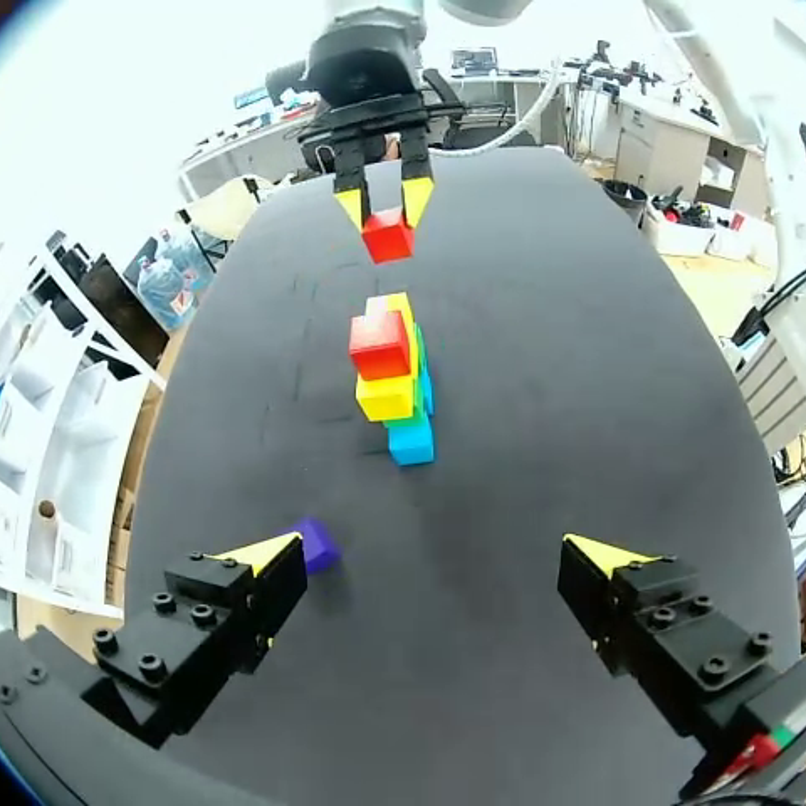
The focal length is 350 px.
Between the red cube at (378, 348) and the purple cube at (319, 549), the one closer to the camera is the red cube.
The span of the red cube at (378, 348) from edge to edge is three centimetres.
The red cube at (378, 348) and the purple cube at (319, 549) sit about fifteen centimetres from each other.
